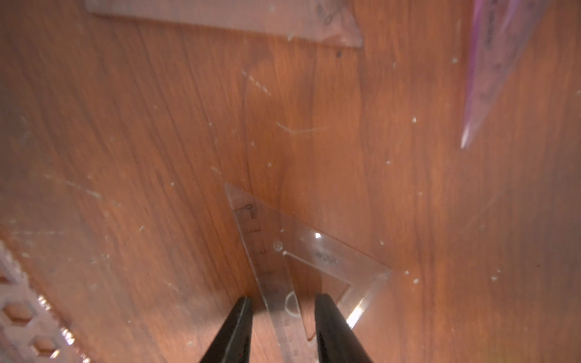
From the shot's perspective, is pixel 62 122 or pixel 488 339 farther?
pixel 488 339

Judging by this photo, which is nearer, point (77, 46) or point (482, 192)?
point (77, 46)

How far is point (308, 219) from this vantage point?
8.8cm

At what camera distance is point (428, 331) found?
11.5cm

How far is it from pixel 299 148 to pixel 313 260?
4.9 cm

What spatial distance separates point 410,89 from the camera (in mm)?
78

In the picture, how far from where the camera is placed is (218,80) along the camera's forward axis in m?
0.07

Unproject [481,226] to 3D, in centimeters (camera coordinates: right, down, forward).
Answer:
(9.5, 1.9, 9.8)

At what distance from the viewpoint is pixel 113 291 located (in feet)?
0.29

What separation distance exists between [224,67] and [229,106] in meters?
0.01

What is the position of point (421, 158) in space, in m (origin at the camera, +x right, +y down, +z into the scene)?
(0.057, -0.010, 0.086)

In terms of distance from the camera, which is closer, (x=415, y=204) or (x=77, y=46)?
(x=77, y=46)

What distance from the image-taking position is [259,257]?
0.09 meters

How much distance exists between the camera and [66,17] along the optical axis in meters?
0.06

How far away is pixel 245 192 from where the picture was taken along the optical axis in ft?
0.27

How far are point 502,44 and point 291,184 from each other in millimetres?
93

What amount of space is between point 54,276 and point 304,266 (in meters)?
0.11
